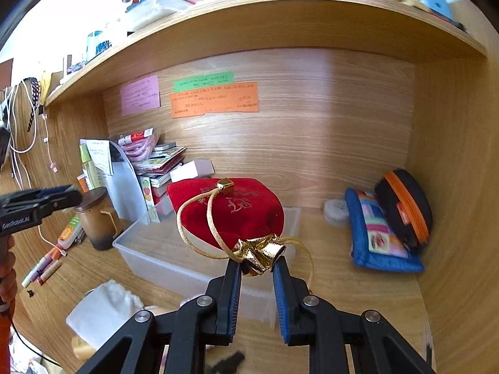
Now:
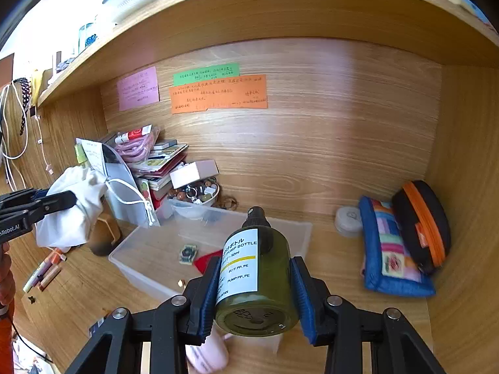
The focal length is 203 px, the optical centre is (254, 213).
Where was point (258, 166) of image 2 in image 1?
[251, 165]
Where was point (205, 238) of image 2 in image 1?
hidden
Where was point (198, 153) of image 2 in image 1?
[196, 154]
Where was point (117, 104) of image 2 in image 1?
[120, 109]
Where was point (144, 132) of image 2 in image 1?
[146, 134]
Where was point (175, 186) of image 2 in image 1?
[174, 184]
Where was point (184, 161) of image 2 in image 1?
[182, 162]
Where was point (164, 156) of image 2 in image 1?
[164, 156]
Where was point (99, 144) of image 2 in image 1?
[106, 142]
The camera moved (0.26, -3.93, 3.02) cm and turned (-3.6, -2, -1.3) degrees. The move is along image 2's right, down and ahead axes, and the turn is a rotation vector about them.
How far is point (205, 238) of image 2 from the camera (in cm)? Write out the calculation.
Match in image 1: hidden, so can't triangulate
Depth by eye: about 36.9 cm
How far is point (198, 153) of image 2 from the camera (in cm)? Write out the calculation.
Match in image 1: (196, 154)
Lens distortion: small
With the camera's turn undone = (196, 154) rotated by (3.6, 2, 1.3) degrees = (204, 139)
Shift in y = 139 - 153 = -14 px
Pixels from centre = 139 - 213 = -74 px
Depth = (focal length * move down - pixels from centre * move ahead) / shift = (203 * (-3.93) - (-74) * 3.02) / (-14) = (-797.79 - (-223.48)) / (-14) = -574.31 / (-14) = 41.0 cm
